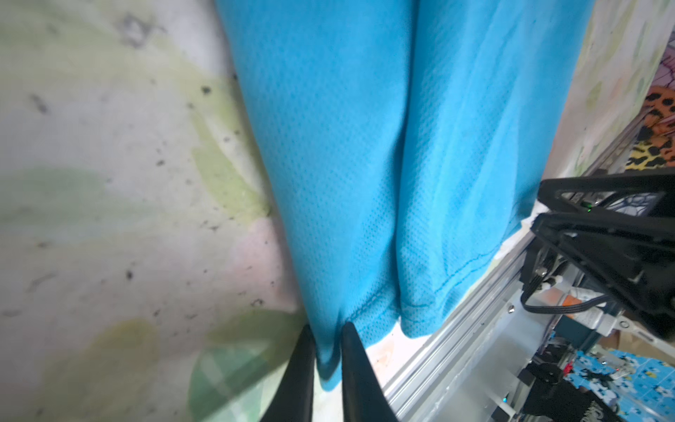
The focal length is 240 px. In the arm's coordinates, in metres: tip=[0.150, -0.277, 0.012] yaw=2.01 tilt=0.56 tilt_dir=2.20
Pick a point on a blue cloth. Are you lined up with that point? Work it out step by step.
Blue cloth: pixel (404, 100)
Going straight down, the gripper lands at: (327, 339)
Gap right in the image ≈ 0.024 m
Gap up in the image ≈ 0.082 m
Image right, in the arm's axes = (cos(yaw), sin(yaw)) = (cos(2.01), sin(2.01)) = (-0.425, 0.905)
Image up, in the arm's axes = (-sin(yaw), cos(yaw)) = (-0.905, -0.425)
Move = gap right · image right + gap up · image up = 0.024 · (-0.425, 0.905) + 0.082 · (-0.905, -0.425) = (-0.084, -0.013) m
Goal = tip + move = (0.150, -0.277) + (-0.084, -0.013) = (0.066, -0.290) m
Distance to move = √((-0.084)² + (-0.013)²) = 0.085 m
Lined up (within 0.02 m)? 0.085 ≥ 0.02, so no
